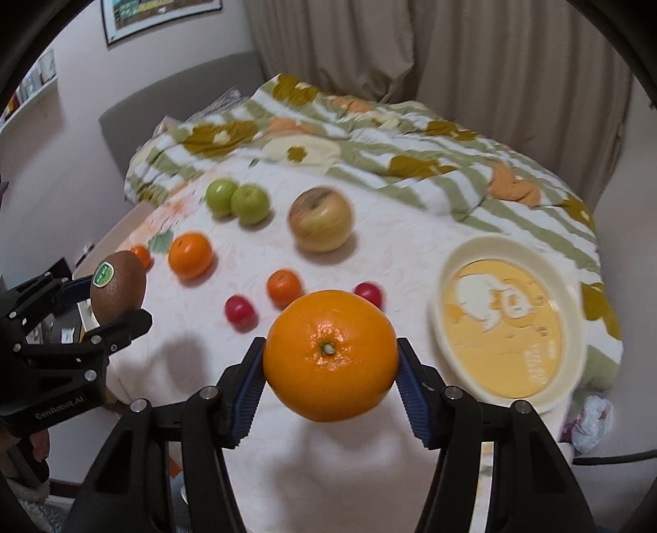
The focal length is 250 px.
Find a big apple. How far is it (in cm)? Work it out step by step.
Position in the image: (320, 219)
Endpoints: (292, 233), (351, 206)
Apparent size = sqrt((351 - 292)^2 + (233 - 206)^2) = 65 px
Physical size: about 6.6 cm
Depth = focal length * physical size / apparent size = 250 * 6.6 / 65 = 25.4 cm
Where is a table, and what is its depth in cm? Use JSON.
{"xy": [369, 254], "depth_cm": 27.9}
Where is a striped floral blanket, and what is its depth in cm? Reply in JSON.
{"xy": [369, 135], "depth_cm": 79.3}
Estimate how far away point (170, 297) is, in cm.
26.3
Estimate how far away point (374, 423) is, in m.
0.18
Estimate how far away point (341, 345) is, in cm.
8.7
